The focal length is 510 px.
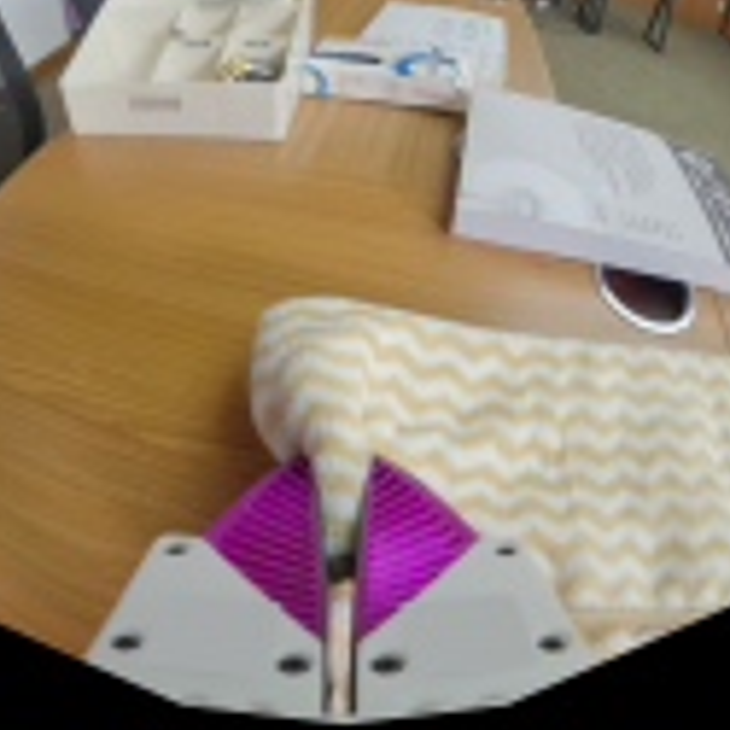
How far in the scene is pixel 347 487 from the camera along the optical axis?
0.461 ft

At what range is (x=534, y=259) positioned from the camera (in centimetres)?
32.6

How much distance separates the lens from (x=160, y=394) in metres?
0.252

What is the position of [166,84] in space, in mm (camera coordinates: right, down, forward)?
(-165, -225, 352)

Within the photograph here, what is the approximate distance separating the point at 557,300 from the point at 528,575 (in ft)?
0.798

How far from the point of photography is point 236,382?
0.261 meters

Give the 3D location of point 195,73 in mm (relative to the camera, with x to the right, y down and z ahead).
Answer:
(-144, -241, 363)

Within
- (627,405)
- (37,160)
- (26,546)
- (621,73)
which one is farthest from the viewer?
(621,73)

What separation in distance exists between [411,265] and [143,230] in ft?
0.607

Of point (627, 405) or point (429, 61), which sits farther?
point (429, 61)

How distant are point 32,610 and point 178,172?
0.329 m

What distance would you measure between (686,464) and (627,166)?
0.887ft

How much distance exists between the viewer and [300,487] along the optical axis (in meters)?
0.134

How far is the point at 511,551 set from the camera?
0.106 meters

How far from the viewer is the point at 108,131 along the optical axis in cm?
39.0

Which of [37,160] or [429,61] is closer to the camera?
[37,160]

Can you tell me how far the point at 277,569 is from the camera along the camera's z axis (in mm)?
99

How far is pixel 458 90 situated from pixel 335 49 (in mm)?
138

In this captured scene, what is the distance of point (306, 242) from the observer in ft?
1.062

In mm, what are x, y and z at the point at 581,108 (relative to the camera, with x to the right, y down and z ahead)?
(1056, -1170, 2057)

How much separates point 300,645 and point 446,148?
0.403m

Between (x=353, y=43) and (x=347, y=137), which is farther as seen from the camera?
(x=353, y=43)

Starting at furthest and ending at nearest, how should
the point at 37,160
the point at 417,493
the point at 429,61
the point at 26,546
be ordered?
the point at 429,61 > the point at 37,160 > the point at 26,546 > the point at 417,493
